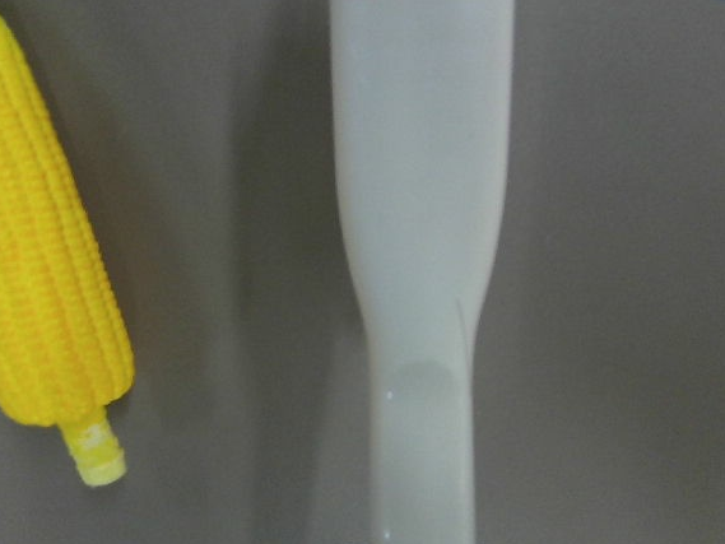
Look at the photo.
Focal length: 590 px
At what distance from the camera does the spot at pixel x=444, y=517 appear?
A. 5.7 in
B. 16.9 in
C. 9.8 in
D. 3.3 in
A.
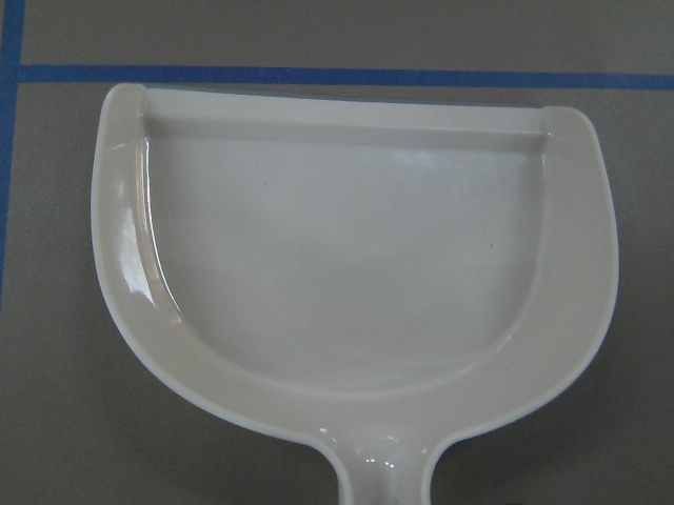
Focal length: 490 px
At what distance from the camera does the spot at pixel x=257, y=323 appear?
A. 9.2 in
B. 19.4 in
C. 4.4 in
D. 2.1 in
A.
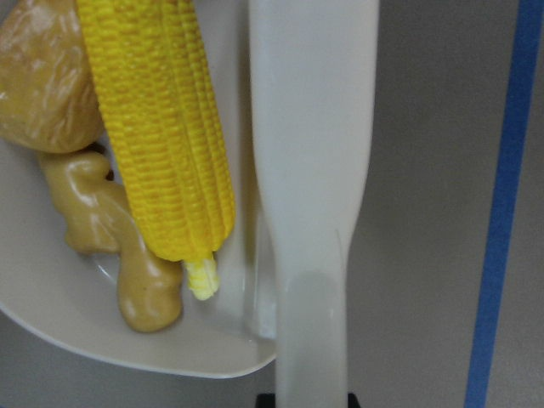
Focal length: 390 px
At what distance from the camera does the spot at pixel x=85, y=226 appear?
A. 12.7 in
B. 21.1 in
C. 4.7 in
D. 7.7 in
D.
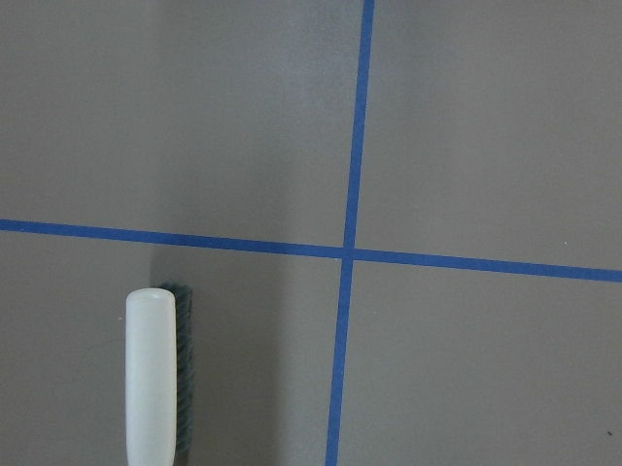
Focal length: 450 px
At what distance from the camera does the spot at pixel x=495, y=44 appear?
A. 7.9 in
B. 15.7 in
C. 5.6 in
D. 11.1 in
B.
